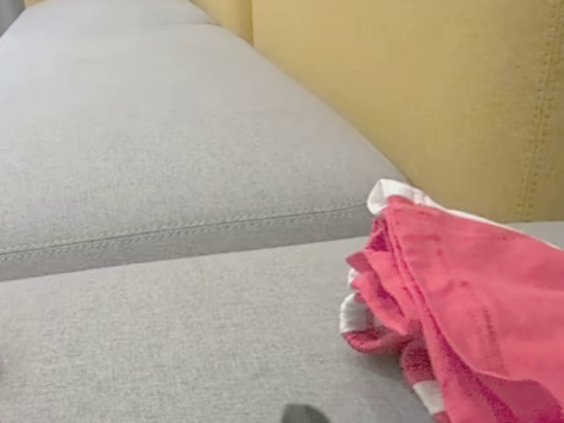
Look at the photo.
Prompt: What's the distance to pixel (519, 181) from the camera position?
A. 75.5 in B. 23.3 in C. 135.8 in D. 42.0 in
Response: B

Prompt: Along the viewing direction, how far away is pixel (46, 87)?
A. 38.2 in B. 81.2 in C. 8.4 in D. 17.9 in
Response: A

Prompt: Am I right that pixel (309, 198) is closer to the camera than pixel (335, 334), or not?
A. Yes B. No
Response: B

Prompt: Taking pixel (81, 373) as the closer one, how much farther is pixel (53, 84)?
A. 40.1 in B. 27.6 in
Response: B

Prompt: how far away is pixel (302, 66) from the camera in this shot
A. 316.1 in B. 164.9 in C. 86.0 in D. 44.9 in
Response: D

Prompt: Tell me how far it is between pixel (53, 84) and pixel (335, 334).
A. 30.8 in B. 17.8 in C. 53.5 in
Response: A

